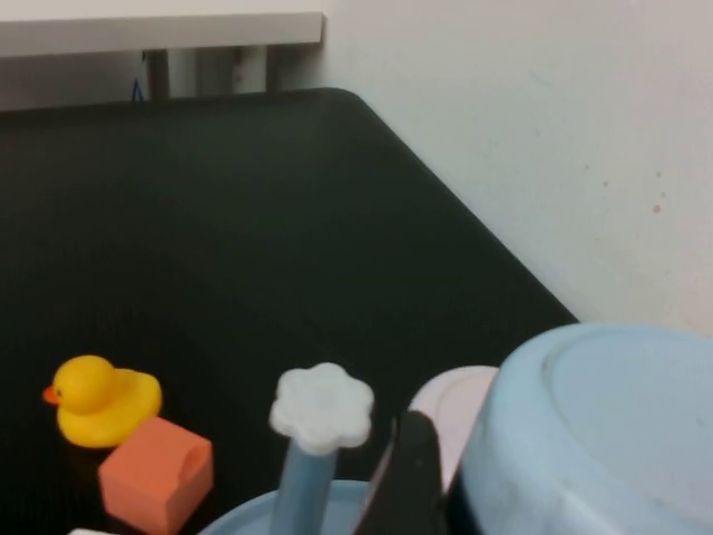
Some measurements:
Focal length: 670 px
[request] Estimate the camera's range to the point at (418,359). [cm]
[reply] 44.6
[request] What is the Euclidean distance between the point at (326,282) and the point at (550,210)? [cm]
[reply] 18.3
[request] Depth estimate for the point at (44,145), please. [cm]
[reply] 57.1
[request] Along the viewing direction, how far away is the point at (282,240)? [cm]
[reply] 52.2
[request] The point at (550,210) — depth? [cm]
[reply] 52.1
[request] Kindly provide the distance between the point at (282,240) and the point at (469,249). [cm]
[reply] 15.3
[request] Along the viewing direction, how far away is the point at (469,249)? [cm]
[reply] 55.0
